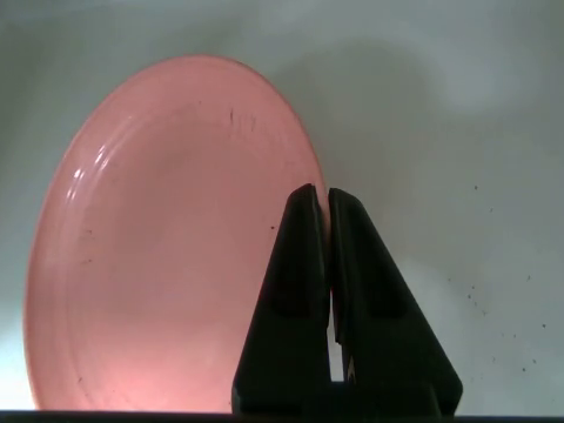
Query: Checking: how far is the red-pink plate at (x=166, y=235) from my camera right now?
A. 26.3 centimetres
B. 38.4 centimetres
C. 18.0 centimetres
Result: C.
Query: How far from the camera would you say the spot at pixel (x=180, y=174) is?
A. 138.7 centimetres
B. 69.7 centimetres
C. 35.1 centimetres
D. 17.6 centimetres
Result: D.
Query: Would you say the spot at pixel (x=58, y=373) or the spot at pixel (x=558, y=321) is farther from the camera?
A. the spot at pixel (x=558, y=321)
B. the spot at pixel (x=58, y=373)
Result: B.
Query: Estimate depth: the spot at pixel (x=135, y=400).
A. 17.0 centimetres
B. 27.0 centimetres
Result: A.
Query: How far back from the lens is the spot at pixel (x=467, y=314)?
A. 16.9 centimetres
B. 24.8 centimetres
Result: A.
Query: The spot at pixel (x=196, y=321) closer than 20 centimetres to the lens?
A. No
B. Yes
Result: B.
Query: In this picture, how far from the camera is the spot at pixel (x=221, y=289)?
A. 11.2 centimetres
B. 16.1 centimetres
Result: B.
